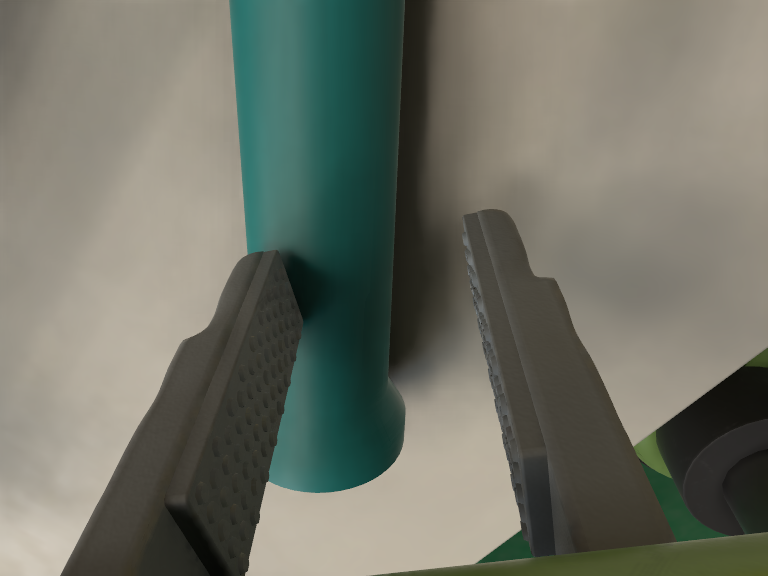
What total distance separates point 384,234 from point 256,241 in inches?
1.27

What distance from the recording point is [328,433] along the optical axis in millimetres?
157

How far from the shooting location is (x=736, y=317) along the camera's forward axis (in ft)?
0.594

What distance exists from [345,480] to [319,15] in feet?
0.389

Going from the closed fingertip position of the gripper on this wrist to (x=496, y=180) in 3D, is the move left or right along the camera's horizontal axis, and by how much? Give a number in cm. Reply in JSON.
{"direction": "right", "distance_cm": 3.4}

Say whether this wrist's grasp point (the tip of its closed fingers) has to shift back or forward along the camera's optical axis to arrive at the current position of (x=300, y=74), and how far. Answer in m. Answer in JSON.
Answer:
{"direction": "back", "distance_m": 0.027}

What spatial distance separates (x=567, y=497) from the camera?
0.203 ft

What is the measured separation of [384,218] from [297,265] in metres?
0.025

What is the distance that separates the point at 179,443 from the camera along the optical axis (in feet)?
0.271

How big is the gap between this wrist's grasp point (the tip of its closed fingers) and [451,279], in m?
0.045

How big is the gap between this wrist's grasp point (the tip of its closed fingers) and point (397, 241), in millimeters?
34

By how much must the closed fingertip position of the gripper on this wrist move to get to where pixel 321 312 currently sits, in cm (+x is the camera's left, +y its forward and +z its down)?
(1.5, -0.3, 1.6)

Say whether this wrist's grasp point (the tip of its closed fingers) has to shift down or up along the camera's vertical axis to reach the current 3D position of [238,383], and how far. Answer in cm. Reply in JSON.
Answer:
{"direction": "down", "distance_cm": 2.6}

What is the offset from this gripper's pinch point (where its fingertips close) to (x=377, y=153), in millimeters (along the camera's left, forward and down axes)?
(0, -13, -22)

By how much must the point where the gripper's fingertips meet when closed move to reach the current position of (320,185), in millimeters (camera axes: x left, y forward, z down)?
(13, -17, -13)

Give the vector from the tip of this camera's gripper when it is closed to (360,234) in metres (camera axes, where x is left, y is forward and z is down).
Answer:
(0.004, -0.008, -0.003)

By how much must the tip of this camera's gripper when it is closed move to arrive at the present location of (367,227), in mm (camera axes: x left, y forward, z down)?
(3, -8, -5)

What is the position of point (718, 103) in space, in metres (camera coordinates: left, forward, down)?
(-0.090, 0.153, -0.050)

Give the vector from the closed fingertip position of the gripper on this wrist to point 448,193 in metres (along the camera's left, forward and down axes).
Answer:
(-0.021, 0.025, -0.019)

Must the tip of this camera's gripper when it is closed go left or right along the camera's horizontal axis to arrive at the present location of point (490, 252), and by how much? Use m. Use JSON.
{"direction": "right", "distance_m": 0.022}
